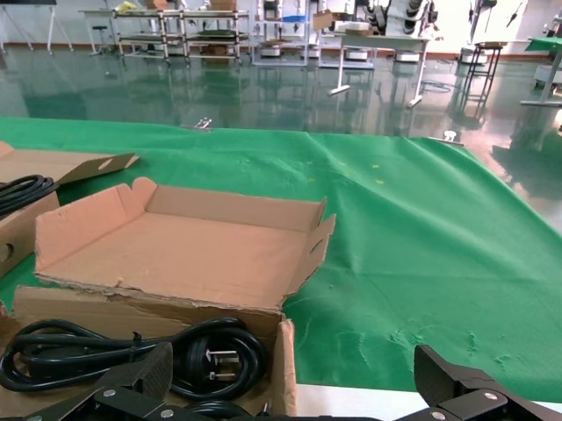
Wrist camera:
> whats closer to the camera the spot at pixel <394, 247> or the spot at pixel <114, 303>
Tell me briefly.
Looks like the spot at pixel <114, 303>.
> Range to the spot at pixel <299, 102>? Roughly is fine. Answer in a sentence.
I'd say 132 inches.
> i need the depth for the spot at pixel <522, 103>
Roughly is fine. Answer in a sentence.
It's roughly 133 inches from the lens.
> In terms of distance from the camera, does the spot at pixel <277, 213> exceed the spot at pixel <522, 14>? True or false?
False
